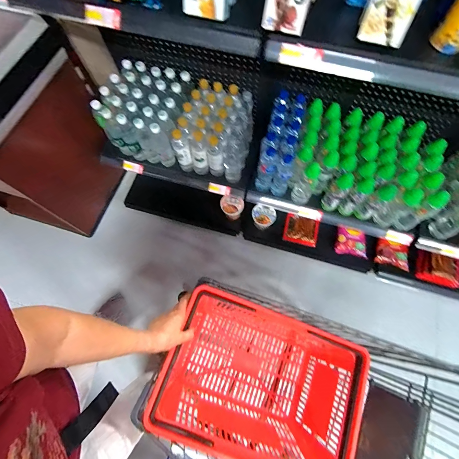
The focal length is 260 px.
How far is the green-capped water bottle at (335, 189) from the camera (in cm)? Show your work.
Endpoints: (350, 172), (325, 211)
Actual size ~ 17.8 cm
Size in the image = sqrt((350 - 325)**2 + (211 - 172)**2) = 46 px
Depth = focal length * actual size / size in the image = 260 * 17.8 / 46 = 100.6 cm
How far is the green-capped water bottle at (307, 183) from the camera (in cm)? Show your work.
Endpoints: (317, 162), (295, 204)
Actual size ~ 18.6 cm
Size in the image = sqrt((317 - 295)**2 + (204 - 162)**2) = 47 px
Depth = focal length * actual size / size in the image = 260 * 18.6 / 47 = 102.9 cm
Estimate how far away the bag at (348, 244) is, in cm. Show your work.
Endpoints: (334, 243), (366, 249)
Actual size ~ 17.1 cm
Size in the image = sqrt((366 - 334)**2 + (249 - 243)**2) = 33 px
Depth = focal length * actual size / size in the image = 260 * 17.1 / 33 = 134.7 cm
